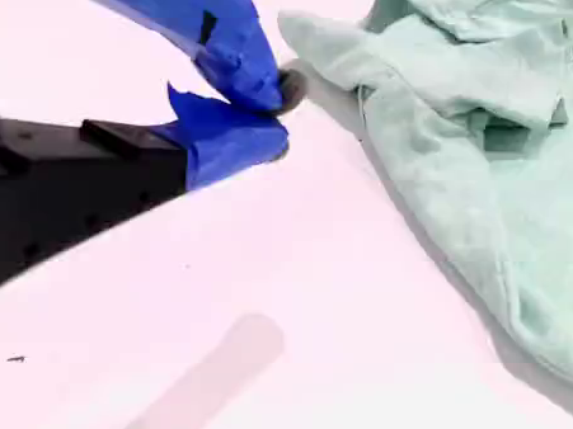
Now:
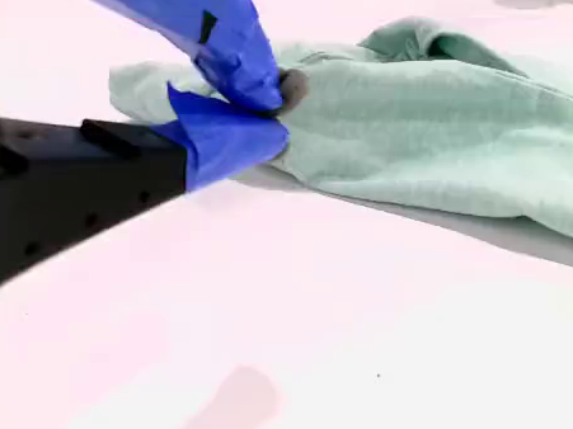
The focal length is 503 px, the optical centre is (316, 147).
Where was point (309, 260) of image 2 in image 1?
[522, 248]
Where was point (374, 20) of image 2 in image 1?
out of view
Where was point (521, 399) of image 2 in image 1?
out of view
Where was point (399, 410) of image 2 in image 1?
out of view
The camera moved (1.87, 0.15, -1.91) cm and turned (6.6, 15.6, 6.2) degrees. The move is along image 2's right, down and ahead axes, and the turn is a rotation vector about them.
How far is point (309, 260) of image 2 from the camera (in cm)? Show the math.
Same point in image 1: (522, 248)
Lens distortion: small
Without the rotation = (522, 248) rotated by (-6.6, -15.6, -6.2) degrees = (390, 286)
Parallax in x = 390 − 309 = 81 px
Pixels from centre = 390 − 316 = 74 px
Depth = (focal length × move right − pixels from centre × move ahead) ÷ parallax = (503 × 1.87 − 74 × (-1.91)) ÷ 81 = (940.61 − (-141.34)) ÷ 81 = 1081.95 ÷ 81 = 13.4 cm
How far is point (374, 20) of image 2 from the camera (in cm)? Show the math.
Same point in image 1: out of view, so can't triangulate
Depth ≈ 32.0 cm
